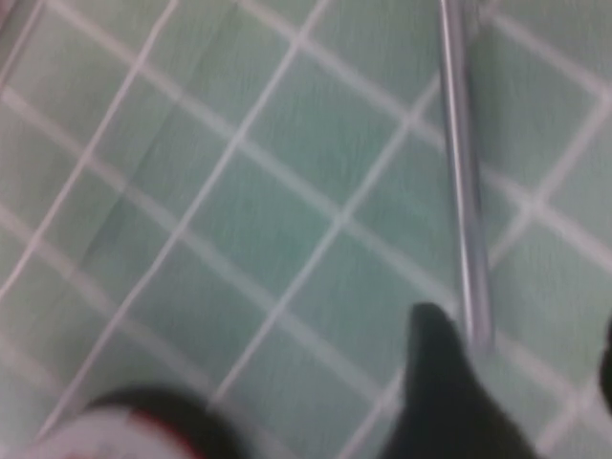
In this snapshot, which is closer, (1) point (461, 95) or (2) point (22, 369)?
(1) point (461, 95)

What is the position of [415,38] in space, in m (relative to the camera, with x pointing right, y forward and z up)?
(0.042, 0.210, 0.071)

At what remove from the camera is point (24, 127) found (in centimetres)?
24.5

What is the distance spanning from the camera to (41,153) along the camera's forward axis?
0.244 meters

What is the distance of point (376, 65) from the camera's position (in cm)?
21.3

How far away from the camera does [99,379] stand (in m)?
0.240

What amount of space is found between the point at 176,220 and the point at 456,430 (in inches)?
6.99

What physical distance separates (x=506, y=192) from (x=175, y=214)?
125 mm

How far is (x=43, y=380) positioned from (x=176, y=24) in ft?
0.515

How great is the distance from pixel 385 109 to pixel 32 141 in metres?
0.148

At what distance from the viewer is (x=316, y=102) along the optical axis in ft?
0.717

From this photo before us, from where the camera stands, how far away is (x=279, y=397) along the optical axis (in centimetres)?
22.2

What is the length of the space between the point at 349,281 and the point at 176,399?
0.085m

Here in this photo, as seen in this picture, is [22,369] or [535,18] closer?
[535,18]

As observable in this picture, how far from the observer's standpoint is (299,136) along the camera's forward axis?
0.220m

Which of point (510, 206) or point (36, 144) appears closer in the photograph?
point (510, 206)

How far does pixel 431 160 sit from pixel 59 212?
6.00 inches

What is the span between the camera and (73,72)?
0.788 ft

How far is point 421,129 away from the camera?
0.689 ft

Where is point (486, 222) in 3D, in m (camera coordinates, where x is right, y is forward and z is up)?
(0.066, 0.205, 0.005)

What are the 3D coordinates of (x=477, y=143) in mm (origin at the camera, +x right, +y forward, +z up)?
(63, 206, 33)
